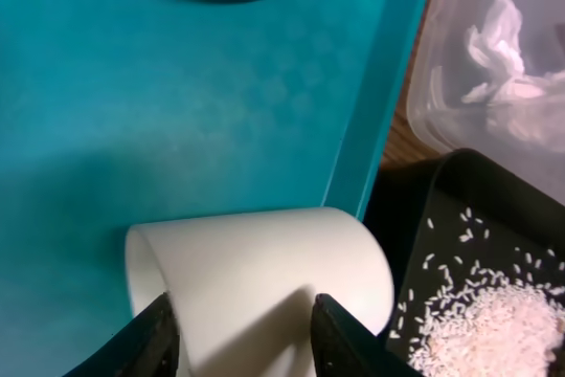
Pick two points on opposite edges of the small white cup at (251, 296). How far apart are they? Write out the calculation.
Physical span ≈ 10.2 cm
Opposite edges: (131, 307), (392, 285)
Span in the image = √((392 − 131)² + (307 − 285)²) = 262 px
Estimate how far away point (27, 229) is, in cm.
13.0
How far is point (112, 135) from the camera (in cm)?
14.1
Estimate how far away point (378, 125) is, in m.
0.176
